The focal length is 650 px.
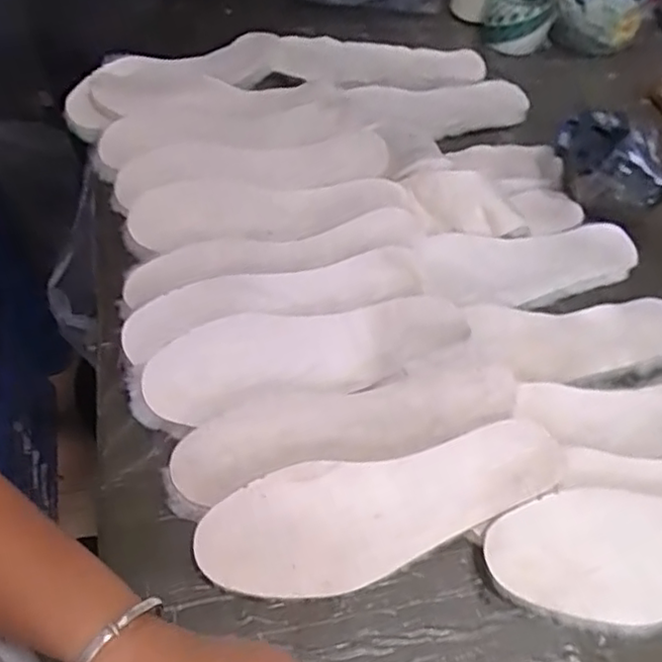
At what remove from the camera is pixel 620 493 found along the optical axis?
457 mm

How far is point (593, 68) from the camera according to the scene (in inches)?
34.91

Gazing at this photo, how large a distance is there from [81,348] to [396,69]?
0.522m

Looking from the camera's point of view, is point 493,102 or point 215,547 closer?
point 215,547

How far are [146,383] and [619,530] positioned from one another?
1.185 ft

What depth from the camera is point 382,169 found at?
2.185 ft

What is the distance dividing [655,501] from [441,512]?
15.3cm

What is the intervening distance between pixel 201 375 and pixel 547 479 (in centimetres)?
27.0

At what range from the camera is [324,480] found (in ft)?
1.477

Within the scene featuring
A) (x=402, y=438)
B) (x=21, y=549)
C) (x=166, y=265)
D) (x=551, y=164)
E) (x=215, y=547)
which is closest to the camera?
(x=21, y=549)

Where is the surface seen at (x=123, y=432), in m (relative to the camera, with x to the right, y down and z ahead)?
(-0.164, 0.081, 0.500)

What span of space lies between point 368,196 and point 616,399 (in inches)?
11.65

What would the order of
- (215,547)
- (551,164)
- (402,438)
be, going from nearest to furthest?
(215,547) < (402,438) < (551,164)

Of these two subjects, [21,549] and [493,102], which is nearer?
[21,549]

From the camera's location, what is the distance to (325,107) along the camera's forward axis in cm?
72.5

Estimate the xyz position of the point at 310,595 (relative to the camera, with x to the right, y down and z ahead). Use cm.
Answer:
(-1.4, 17.7, 41.3)

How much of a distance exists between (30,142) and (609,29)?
0.850 meters

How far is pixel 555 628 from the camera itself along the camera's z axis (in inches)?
16.63

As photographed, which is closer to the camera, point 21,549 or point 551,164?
point 21,549

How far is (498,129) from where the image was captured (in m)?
0.781

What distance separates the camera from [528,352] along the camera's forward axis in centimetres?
55.4

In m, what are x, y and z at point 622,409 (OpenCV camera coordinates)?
(0.232, 0.065, 0.521)

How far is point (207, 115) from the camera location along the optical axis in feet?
2.322
